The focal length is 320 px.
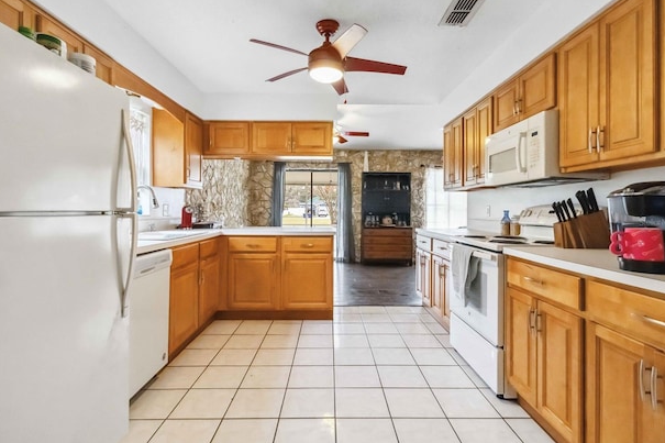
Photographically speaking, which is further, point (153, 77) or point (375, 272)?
point (375, 272)

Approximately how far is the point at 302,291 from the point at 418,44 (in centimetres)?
247

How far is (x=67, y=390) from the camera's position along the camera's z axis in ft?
3.60

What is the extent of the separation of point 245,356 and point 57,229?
1.77 metres

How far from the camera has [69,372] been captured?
1108 mm

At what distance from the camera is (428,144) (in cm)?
688

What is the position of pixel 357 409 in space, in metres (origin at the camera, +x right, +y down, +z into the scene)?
(0.14, 1.05, 1.82)

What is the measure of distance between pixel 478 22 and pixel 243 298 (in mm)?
3096

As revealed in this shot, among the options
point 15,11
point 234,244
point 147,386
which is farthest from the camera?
point 234,244

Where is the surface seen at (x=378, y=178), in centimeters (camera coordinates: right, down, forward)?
(107, -100, 759)

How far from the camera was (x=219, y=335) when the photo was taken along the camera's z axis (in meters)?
2.91

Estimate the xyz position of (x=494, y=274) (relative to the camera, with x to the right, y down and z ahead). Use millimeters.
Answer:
(997, 327, 2025)

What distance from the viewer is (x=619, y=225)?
140 cm

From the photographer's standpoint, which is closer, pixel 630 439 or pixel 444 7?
pixel 630 439

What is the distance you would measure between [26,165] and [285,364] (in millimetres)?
1951

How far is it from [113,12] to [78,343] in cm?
212

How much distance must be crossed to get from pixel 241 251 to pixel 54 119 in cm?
238

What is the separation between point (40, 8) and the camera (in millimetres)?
1598

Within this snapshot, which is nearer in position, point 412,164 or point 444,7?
point 444,7

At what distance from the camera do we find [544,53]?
216 cm

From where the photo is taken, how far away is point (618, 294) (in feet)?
3.93

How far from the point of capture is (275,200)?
23.8ft

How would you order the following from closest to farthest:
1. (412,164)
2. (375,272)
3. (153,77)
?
1. (153,77)
2. (375,272)
3. (412,164)
